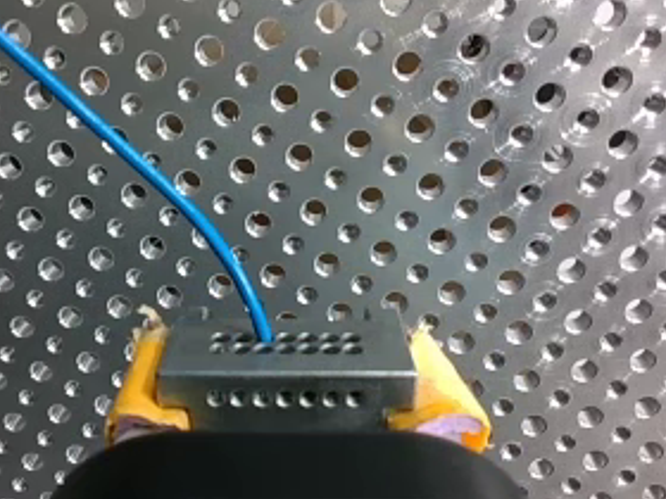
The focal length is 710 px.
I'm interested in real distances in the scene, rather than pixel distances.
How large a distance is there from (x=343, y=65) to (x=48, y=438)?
190 millimetres

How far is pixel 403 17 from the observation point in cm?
22.1

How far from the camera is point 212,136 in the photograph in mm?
235

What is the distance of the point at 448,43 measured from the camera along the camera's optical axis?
224 millimetres

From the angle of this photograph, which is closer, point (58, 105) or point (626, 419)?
point (58, 105)

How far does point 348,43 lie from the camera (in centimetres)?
22.4

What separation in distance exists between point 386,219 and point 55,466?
6.70 inches

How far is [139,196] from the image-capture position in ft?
0.809

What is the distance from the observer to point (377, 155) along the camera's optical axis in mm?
236

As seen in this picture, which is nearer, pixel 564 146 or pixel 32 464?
pixel 564 146

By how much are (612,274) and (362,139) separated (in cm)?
9.6

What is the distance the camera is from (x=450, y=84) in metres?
0.232

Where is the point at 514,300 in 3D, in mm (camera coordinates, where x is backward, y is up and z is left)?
(-254, -18, -63)

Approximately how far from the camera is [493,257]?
9.77 inches

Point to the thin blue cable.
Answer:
(112, 139)

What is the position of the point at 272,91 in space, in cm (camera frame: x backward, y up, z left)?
(-23.0, 5.1, 1.9)

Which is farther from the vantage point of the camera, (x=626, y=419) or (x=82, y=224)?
(x=626, y=419)

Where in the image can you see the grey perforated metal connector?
(286, 374)

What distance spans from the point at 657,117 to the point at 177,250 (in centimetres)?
16.1
